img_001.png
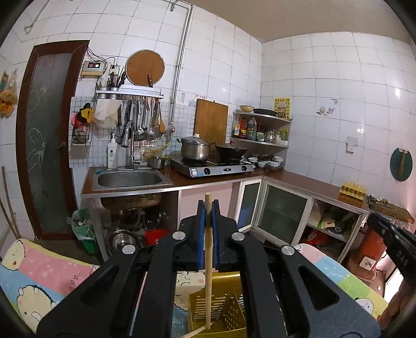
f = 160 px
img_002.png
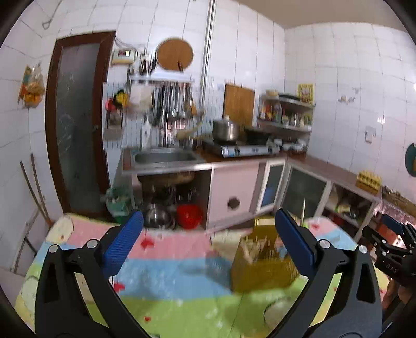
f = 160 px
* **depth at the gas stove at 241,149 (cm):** 130
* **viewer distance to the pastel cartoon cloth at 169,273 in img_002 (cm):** 31
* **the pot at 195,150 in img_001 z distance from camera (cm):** 124
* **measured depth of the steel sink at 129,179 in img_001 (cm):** 100
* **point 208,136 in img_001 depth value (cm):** 173
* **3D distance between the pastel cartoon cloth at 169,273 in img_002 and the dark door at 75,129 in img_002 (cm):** 144
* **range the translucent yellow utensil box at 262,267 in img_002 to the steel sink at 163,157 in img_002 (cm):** 106
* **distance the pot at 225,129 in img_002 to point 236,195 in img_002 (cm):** 60
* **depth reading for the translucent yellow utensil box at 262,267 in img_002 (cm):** 24
